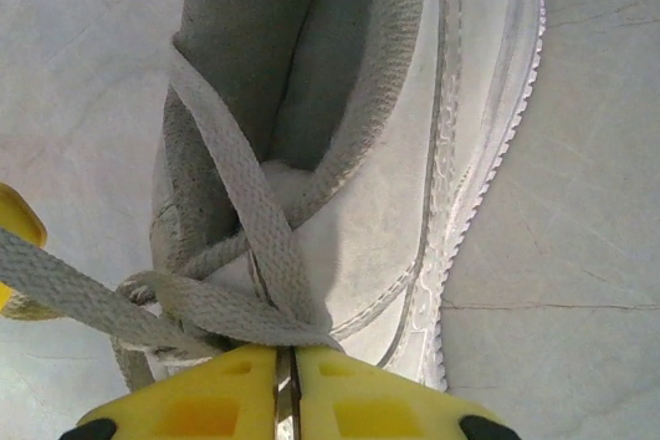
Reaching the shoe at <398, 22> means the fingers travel 0.022m to the right, 0.058m up and 0.033m forward.
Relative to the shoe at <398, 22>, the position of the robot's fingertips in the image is lower.
